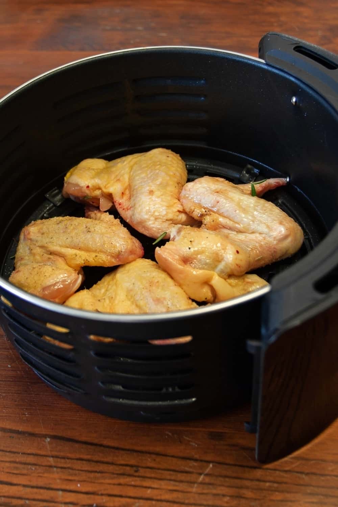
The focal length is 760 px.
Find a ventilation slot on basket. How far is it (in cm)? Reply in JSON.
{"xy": [141, 359], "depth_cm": 50.4}
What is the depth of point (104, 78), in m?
0.582
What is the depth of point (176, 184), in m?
0.544
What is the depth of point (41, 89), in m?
0.563
